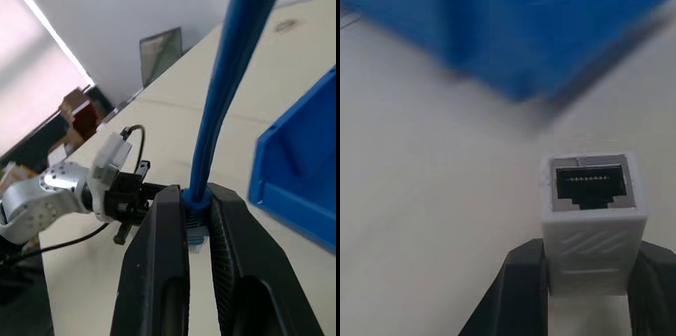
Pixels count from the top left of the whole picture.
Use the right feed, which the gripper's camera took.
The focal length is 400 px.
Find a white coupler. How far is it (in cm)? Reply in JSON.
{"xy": [591, 230], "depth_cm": 8.0}
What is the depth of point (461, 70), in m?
0.16
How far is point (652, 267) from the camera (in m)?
0.08
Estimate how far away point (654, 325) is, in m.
0.07
